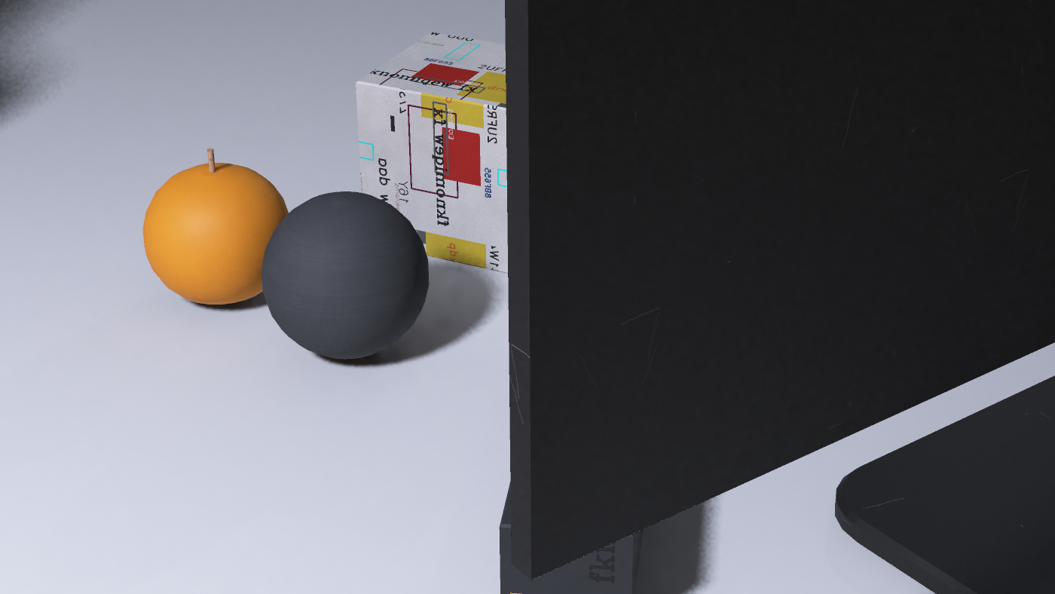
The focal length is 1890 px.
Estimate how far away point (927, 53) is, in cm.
46.4
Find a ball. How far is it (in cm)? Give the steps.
Pixel: (345, 274)
Opposite edges: (261, 275), (428, 275)
Span in the image = 428 - 261 = 167 px
Real span ≈ 6.4 cm
Depth = focal length * real span / span in the image = 1890 * 6.4 / 167 = 72.4 cm
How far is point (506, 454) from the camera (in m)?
0.693
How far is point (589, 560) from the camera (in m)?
0.591
